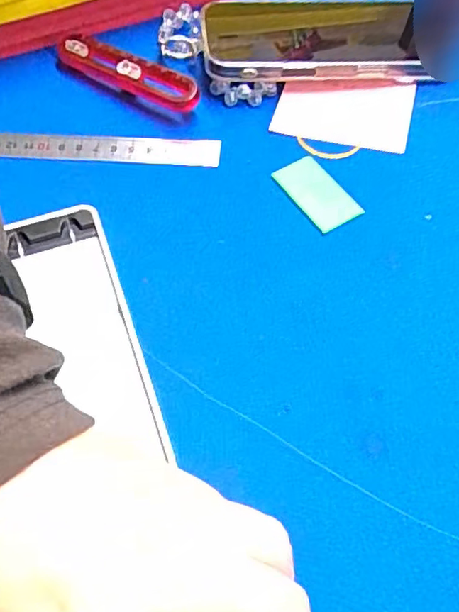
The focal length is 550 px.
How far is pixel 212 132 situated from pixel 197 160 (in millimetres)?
25

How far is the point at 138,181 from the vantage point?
1.003ft

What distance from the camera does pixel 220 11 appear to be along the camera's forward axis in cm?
38.1

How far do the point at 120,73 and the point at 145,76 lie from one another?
0.053 feet

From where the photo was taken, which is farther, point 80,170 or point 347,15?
point 347,15

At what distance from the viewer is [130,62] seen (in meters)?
0.33

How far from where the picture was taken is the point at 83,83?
353 millimetres

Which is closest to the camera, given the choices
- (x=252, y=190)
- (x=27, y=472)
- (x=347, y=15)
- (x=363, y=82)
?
(x=27, y=472)

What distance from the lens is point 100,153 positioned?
315 millimetres

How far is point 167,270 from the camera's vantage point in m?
0.27

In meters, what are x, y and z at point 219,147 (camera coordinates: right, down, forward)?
(-0.006, -0.090, 0.318)

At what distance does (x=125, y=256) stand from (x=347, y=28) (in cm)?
28.2

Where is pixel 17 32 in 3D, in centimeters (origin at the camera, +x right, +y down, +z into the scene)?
(-13.5, -17.5, 35.4)

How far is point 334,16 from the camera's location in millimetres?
418

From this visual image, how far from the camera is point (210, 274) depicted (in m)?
0.27

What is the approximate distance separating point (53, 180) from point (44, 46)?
11.6 centimetres

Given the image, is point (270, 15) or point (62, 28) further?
point (270, 15)

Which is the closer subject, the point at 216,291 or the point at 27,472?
the point at 27,472

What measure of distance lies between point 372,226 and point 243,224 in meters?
0.07

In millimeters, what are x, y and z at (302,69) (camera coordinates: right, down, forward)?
(43, -138, 328)

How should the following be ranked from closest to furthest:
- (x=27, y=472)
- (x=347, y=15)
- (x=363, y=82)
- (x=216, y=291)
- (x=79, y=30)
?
(x=27, y=472) < (x=216, y=291) < (x=363, y=82) < (x=79, y=30) < (x=347, y=15)

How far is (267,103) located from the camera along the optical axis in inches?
13.20

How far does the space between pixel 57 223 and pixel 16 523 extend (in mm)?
177
